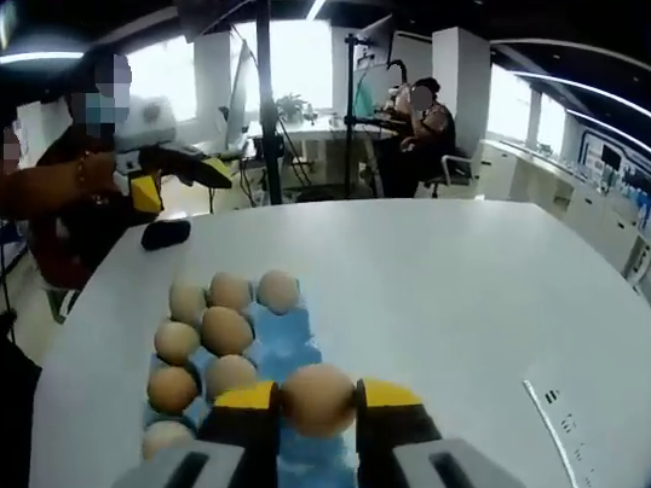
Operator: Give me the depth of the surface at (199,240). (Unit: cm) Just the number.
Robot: 39.2
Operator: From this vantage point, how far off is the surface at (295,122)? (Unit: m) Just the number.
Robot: 2.415
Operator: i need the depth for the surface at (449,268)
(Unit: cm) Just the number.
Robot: 33.4
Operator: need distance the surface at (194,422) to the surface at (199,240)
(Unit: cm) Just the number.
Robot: 32.4
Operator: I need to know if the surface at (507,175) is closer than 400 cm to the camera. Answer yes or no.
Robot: Yes
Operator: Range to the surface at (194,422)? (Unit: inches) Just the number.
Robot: 4.7
